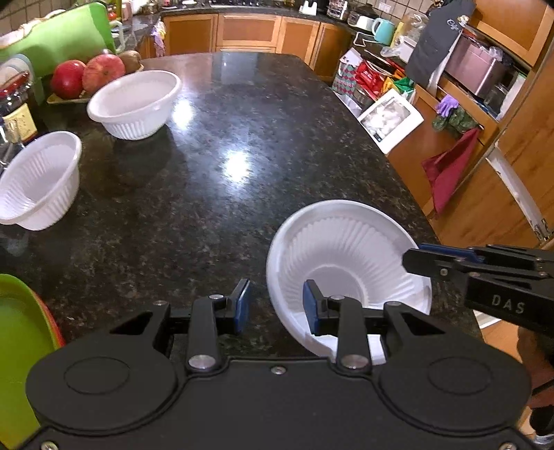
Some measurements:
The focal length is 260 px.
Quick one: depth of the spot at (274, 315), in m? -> Roughly 0.204 m
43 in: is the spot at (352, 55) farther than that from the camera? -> Yes
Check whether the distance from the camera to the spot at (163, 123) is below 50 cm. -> Yes
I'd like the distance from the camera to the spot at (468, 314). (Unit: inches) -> Roughly 9.1 in
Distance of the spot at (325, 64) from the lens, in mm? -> Roughly 2416 mm
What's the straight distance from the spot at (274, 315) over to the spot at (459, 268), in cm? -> Roughly 14.6 cm
